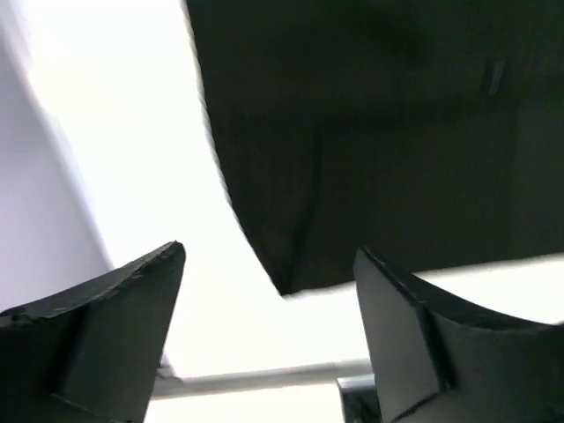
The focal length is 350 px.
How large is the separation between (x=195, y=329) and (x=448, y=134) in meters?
0.247

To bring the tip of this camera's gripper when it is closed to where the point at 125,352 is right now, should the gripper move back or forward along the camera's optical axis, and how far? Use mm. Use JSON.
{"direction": "back", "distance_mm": 54}

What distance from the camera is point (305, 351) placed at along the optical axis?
0.303 metres

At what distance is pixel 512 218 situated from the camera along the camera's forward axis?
24.3cm

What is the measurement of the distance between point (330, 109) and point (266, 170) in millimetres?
57

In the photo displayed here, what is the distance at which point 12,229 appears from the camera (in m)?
0.223

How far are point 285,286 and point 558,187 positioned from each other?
203 mm

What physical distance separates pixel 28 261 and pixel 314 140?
207 mm

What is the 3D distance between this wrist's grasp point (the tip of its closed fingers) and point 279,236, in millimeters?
104

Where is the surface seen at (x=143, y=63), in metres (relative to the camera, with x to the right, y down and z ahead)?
(-0.084, -0.092, 0.208)

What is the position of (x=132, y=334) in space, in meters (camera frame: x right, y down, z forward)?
(-0.044, 0.035, 0.100)

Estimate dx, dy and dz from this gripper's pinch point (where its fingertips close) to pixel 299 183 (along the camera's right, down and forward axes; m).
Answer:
(0.018, -0.038, 0.087)

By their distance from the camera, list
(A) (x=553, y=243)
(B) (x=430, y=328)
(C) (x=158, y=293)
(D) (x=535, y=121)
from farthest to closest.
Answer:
(A) (x=553, y=243) > (D) (x=535, y=121) > (C) (x=158, y=293) > (B) (x=430, y=328)

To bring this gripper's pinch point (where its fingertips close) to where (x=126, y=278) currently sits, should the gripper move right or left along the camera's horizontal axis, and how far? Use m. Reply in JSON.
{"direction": "left", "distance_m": 0.039}

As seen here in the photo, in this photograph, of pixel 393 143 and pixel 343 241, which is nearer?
pixel 393 143

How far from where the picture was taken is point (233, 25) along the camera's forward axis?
0.648ft

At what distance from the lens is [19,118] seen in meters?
0.223

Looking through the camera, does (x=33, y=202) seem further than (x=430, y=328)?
Yes

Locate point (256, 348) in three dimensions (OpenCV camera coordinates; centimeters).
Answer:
(-2.2, 11.8, 30.3)

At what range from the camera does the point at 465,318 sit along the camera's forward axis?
0.233ft

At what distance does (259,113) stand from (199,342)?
0.204 meters

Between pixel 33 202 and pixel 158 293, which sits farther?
pixel 33 202

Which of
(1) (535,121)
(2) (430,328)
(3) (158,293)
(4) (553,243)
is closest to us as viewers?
(2) (430,328)

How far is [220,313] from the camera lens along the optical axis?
0.944ft

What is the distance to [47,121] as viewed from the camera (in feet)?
0.739

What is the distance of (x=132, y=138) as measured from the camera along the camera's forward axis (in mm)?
228

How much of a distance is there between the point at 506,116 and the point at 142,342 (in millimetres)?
235
